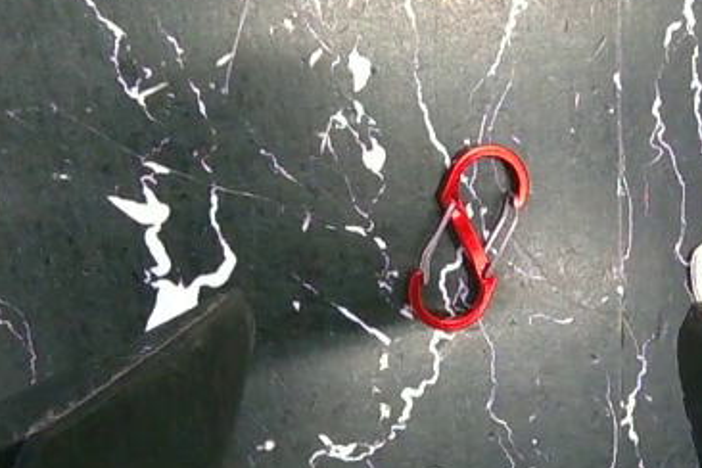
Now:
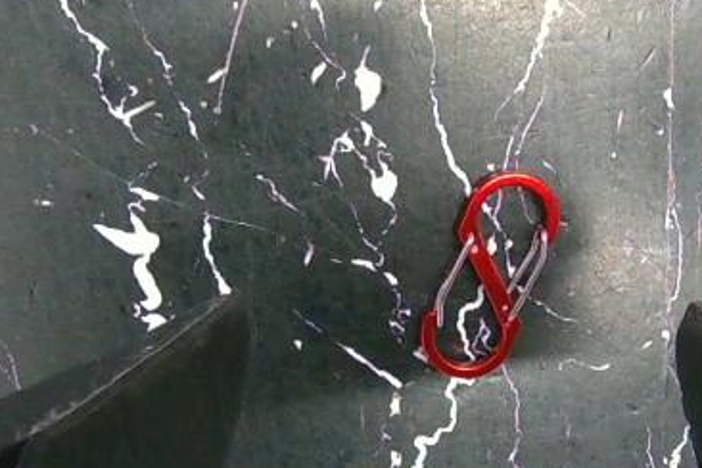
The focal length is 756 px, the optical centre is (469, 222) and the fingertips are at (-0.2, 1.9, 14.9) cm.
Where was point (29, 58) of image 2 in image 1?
[52, 43]
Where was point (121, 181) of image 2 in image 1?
[135, 156]
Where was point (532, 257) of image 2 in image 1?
[504, 222]
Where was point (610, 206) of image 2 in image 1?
[570, 175]
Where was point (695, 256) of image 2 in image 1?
[643, 219]
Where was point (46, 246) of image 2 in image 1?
[63, 217]
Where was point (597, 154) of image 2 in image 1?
[558, 130]
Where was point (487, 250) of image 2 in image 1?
[466, 215]
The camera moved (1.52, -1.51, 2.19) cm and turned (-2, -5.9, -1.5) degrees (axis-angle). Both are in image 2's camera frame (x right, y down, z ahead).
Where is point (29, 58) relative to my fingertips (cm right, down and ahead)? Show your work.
Match in image 1: (52, 43)
Lens distortion: small
With the camera's turn undone = (52, 43) rotated by (2, 5.9, 1.5) degrees = (150, 15)
Parallax in x = 150 - 29 = 121 px
Pixels from centre = 150 - 469 = -319 px
Depth = (focal length · move right - pixels from centre · move ahead) / parallax = (756 · 1.52 - (-319) · 2.19) / 121 = (1149.12 - (-698.61)) / 121 = 1847.73 / 121 = 15.3 cm
Right of the camera = (x - centre x) · depth / focal length = (29 - 469) · 15.3 / 756 = -8.9 cm
Down from the camera = (y - centre y) · depth / focal length = (58 - 222) · 15.3 / 756 = -3.3 cm
From the fingertips = (right, down, depth) - fingertips = (-8.9, -3.3, 15.3) - (-0.2, 1.9, 14.9) = (-8.7, -5.2, 0.4) cm
Is that point where the fingertips would close? no
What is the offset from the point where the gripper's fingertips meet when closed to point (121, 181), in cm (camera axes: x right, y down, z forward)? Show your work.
Match in image 1: (135, 156)
Lens distortion: small
With the camera's turn undone = (135, 156) rotated by (2, 5.9, 1.5) degrees = (225, 125)
Parallax in x = 225 - 121 = 104 px
Pixels from centre = 225 - 469 = -244 px
Depth = (focal length · move right - pixels from centre · move ahead) / parallax = (756 · 1.52 - (-244) · 2.19) / 104 = (1149.12 - (-534.36)) / 104 = 1683.48 / 104 = 16.2 cm
Right of the camera = (x - centre x) · depth / focal length = (121 - 469) · 16.2 / 756 = -7.5 cm
Down from the camera = (y - centre y) · depth / focal length = (181 - 222) · 16.2 / 756 = -0.9 cm
From the fingertips = (right, down, depth) - fingertips = (-7.5, -0.9, 16.2) - (-0.2, 1.9, 14.9) = (-7.3, -2.8, 1.3) cm
Is that point where the fingertips would close? no
